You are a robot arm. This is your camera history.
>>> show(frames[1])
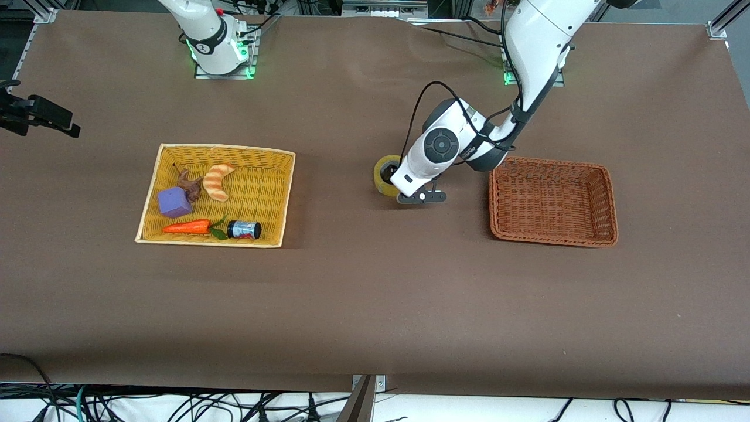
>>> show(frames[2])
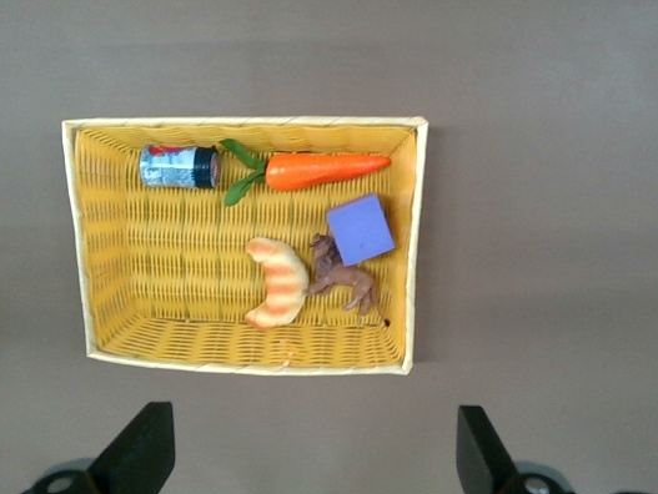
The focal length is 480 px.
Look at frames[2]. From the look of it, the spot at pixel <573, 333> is 58 centimetres from the camera.
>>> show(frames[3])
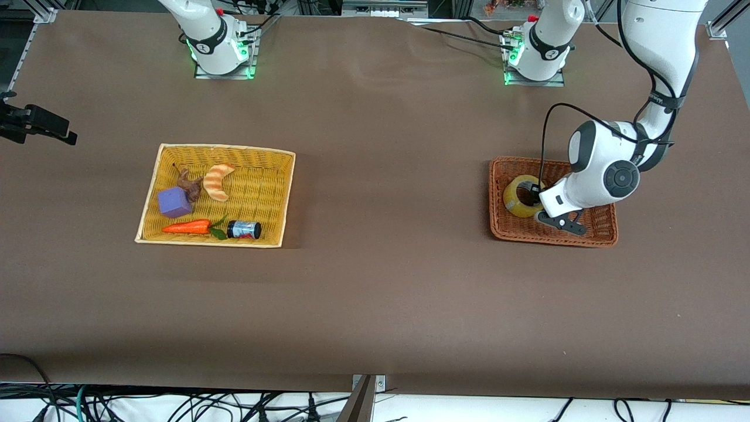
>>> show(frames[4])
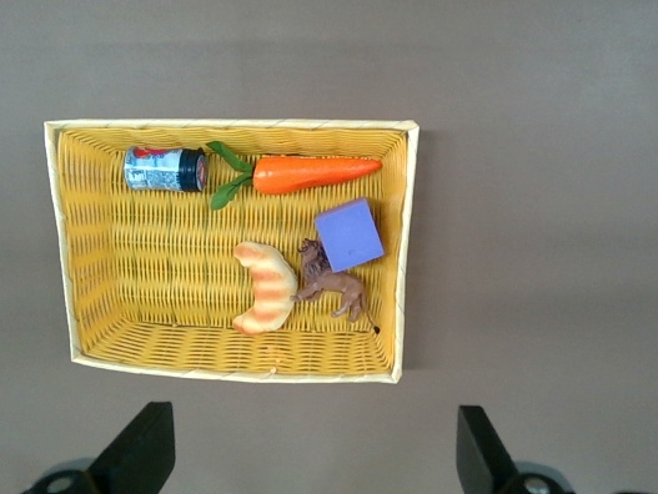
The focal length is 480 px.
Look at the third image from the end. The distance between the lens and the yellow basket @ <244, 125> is 50 centimetres.
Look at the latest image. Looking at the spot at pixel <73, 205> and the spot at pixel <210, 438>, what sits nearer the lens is the spot at pixel <73, 205>.
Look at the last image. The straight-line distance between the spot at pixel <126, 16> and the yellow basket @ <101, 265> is 29 centimetres.
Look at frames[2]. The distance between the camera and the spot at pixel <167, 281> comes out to 62 centimetres.
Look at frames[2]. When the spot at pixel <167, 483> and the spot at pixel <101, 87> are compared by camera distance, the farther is the spot at pixel <167, 483>.
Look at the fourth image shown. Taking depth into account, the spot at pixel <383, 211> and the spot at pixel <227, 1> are 29 centimetres apart.
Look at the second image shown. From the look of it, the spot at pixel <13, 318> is 66 centimetres from the camera.
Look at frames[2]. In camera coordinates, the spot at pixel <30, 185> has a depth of 62 centimetres.
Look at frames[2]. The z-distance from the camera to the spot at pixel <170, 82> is 57 centimetres.
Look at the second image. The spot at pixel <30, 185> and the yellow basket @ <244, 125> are 31 centimetres apart.
